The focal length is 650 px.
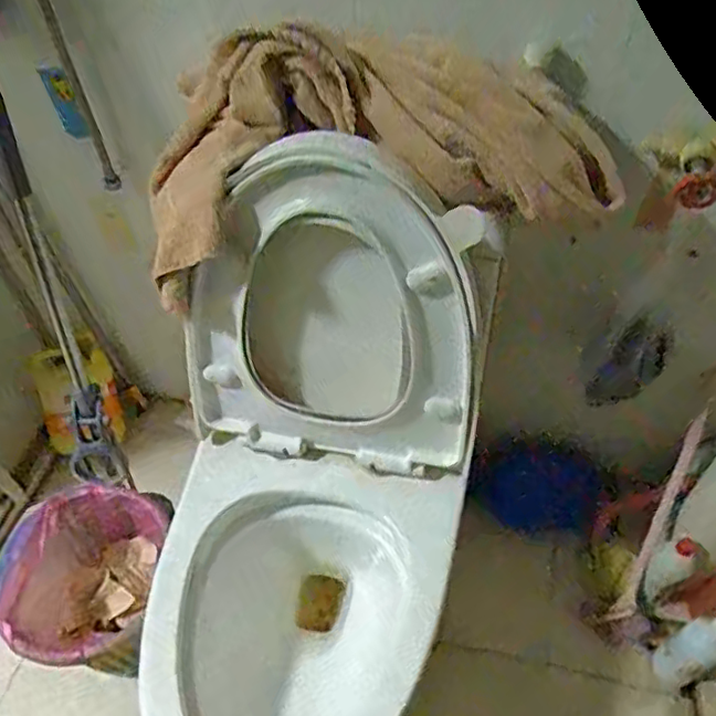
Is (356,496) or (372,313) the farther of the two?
(356,496)

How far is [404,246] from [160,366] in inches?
35.90

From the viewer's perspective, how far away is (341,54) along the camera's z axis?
65.6cm

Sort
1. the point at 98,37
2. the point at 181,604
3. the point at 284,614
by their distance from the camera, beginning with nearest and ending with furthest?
the point at 98,37
the point at 181,604
the point at 284,614

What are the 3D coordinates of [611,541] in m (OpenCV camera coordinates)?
(0.449, 0.326, 1.160)

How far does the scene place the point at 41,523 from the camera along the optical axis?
1074 millimetres

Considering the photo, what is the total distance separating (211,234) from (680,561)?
930 millimetres

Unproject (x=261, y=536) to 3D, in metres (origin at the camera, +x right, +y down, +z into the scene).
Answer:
(-0.142, 0.262, 0.962)

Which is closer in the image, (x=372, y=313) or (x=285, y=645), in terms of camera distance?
(x=372, y=313)

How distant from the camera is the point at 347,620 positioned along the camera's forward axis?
976 mm

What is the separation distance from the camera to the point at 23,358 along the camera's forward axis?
1358 mm

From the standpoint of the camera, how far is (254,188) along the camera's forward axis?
686mm

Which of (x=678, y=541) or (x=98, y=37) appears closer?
(x=98, y=37)

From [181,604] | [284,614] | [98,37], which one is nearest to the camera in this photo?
[98,37]

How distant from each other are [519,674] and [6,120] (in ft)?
3.959

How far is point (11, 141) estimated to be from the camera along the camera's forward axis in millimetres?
892

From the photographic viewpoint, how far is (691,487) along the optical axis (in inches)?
42.38

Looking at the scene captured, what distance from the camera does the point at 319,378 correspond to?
883 mm

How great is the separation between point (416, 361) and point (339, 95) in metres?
0.314

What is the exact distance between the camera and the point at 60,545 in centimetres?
108.7

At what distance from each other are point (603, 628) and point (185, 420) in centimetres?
96.1

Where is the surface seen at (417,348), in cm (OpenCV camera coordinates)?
(7.0, -1.1, 78.0)

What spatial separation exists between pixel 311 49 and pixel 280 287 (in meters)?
0.260
